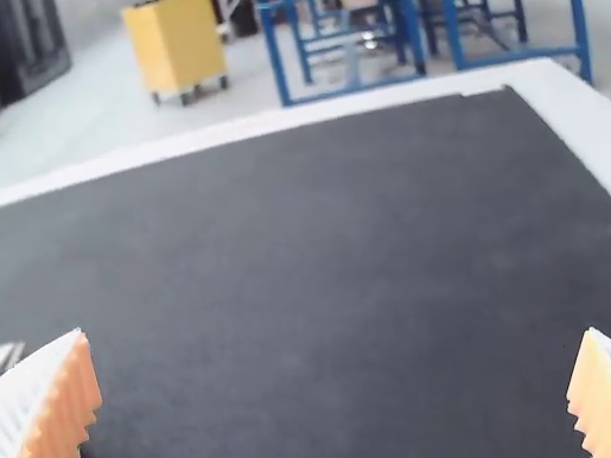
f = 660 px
Of the spot at pixel (x=34, y=233) and the spot at pixel (x=344, y=186), nearest the camera position is the spot at pixel (x=344, y=186).
Depth comparison of the spot at pixel (x=252, y=326) and the spot at pixel (x=501, y=386): the farther is the spot at pixel (x=252, y=326).
In the real scene, the spot at pixel (x=12, y=105) and the spot at pixel (x=180, y=452) are separated by 6.71 m, point to point.
The estimated depth of the spot at pixel (x=12, y=105) from the camera is 6.18 m.
